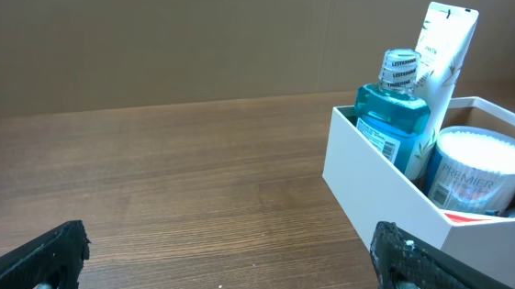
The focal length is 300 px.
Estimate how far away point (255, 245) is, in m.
0.302
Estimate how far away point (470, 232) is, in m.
0.192
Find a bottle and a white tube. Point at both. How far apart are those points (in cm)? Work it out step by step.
Bottle: at (391, 111), depth: about 28.9 cm
White tube: at (451, 20), depth: about 27.2 cm
Difference in the image plane: about 9.5 cm
Depth difference = 28.9 - 27.2 = 1.7 cm
Distance = sqrt(difference in the image plane^2 + depth difference^2) = sqrt(9.5^2 + 1.7^2) = 9.7 cm
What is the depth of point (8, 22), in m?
0.502
